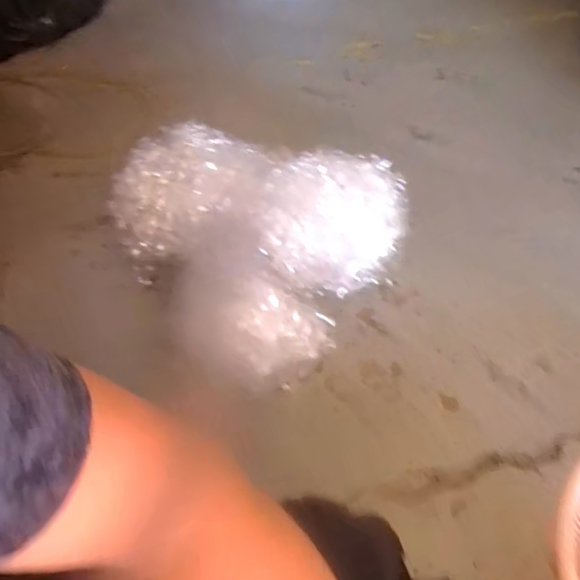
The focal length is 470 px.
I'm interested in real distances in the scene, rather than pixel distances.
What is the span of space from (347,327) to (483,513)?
385 millimetres

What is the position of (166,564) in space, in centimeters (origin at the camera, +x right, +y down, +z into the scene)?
(-6.0, 13.3, 22.8)

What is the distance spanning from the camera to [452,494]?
0.74 metres

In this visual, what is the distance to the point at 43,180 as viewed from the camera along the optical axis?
1.19 meters

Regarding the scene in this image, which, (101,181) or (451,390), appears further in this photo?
(101,181)

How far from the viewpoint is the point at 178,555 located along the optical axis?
23.1 cm

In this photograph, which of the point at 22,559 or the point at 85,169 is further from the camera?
the point at 85,169

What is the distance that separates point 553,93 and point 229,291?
3.871 feet

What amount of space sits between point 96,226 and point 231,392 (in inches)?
22.94

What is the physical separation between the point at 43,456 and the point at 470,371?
0.81m

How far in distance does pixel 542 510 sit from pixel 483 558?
0.12m

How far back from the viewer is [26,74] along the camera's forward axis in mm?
1386

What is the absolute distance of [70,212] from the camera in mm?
1150

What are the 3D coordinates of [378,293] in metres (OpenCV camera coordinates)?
(0.177, 0.006, 0.944)

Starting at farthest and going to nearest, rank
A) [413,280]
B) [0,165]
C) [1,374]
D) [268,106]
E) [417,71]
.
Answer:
[268,106]
[417,71]
[0,165]
[413,280]
[1,374]

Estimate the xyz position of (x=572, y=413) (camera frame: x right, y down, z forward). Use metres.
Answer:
(0.491, 0.215, 0.821)

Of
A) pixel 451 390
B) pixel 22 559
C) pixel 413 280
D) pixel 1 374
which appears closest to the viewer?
pixel 1 374

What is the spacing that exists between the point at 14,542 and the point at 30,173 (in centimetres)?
122.7

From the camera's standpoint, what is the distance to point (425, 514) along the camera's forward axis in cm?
73.5

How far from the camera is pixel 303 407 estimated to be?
85.4 cm

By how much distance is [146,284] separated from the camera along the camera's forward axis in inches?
39.42

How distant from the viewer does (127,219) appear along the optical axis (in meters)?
0.93

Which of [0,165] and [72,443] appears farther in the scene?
[0,165]
